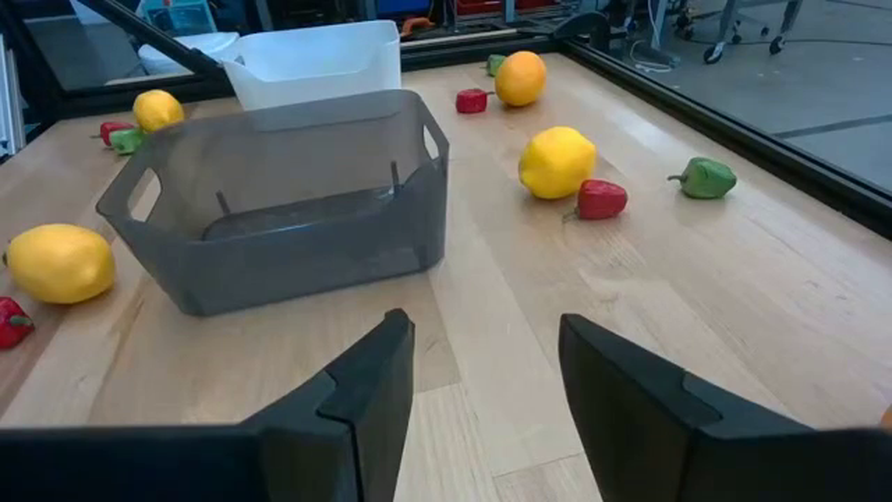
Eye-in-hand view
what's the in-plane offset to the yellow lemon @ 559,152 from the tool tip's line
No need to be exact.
Right by 0.07 m, up by 0.01 m

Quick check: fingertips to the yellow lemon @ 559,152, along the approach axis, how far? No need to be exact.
0.24 m

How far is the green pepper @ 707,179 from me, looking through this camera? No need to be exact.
0.34 m

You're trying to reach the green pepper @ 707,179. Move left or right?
Right

